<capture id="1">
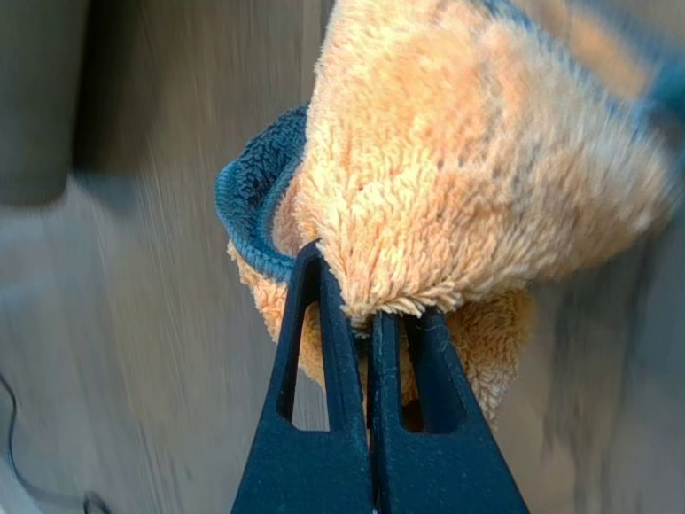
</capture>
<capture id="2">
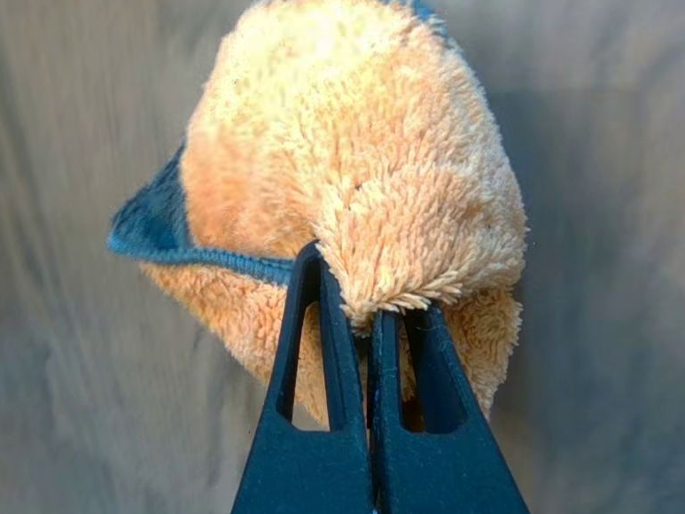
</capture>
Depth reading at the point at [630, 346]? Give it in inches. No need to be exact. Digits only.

6

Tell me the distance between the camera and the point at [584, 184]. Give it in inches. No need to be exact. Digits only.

6

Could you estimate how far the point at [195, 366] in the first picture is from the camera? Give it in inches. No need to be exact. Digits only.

17

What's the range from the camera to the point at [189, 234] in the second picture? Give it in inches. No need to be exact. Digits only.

6

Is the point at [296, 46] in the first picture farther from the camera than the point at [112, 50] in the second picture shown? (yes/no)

Yes

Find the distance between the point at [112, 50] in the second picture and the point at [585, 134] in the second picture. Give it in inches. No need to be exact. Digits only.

6

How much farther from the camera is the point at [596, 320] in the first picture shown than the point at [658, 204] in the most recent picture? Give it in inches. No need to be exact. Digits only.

3

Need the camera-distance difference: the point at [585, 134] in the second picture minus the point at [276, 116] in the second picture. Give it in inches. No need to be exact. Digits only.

1

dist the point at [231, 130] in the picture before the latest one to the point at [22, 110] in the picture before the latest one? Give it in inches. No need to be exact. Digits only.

5

